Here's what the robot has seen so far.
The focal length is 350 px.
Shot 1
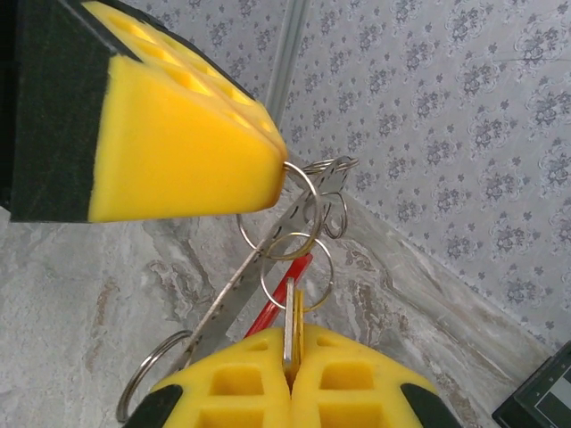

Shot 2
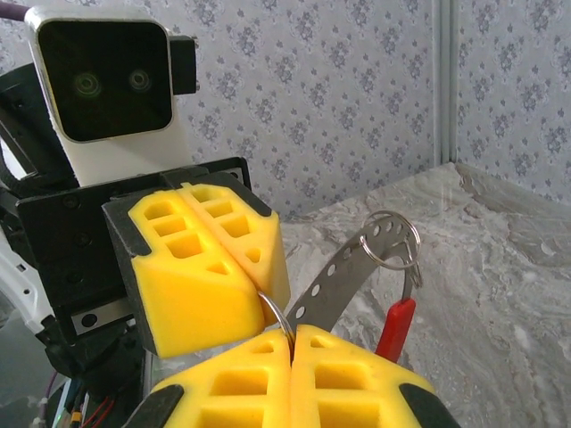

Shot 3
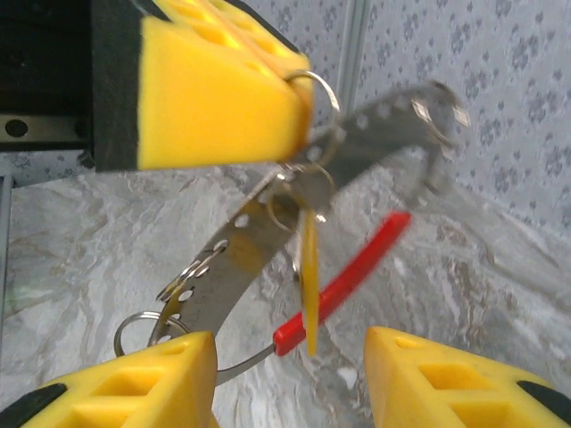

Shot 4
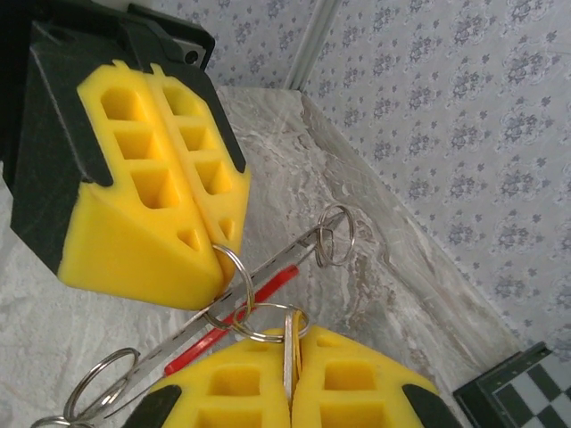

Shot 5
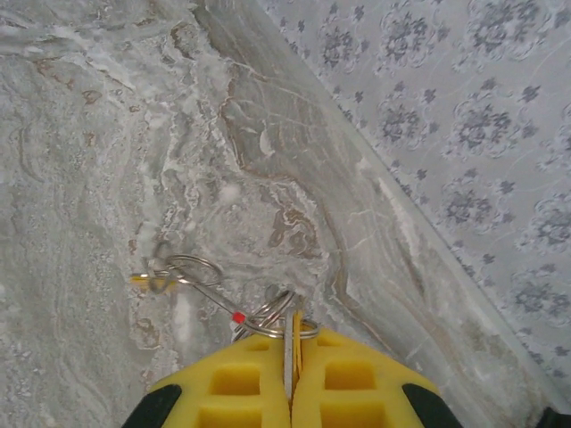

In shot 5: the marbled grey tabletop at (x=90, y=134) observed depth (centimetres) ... 27.8
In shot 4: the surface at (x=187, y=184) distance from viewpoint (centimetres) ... 9.1
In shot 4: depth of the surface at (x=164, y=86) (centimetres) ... 9.9
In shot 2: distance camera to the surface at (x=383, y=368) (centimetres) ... 6.9
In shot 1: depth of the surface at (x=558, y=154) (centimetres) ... 49.0
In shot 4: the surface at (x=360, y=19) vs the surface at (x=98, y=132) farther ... surface at (x=360, y=19)
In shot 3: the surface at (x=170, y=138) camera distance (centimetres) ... 8.1
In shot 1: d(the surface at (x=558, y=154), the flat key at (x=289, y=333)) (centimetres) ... 57.5
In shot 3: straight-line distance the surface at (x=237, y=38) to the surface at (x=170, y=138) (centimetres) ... 3.2
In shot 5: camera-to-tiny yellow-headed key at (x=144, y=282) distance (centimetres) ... 24.7
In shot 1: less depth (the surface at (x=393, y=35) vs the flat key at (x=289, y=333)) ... flat key at (x=289, y=333)
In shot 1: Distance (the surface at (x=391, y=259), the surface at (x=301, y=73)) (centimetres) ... 50.0
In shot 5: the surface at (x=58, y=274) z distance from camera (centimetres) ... 22.8
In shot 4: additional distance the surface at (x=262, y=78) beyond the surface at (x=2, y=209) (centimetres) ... 47.7
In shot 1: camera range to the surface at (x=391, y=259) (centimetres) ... 60.2
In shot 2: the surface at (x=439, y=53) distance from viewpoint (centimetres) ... 74.8
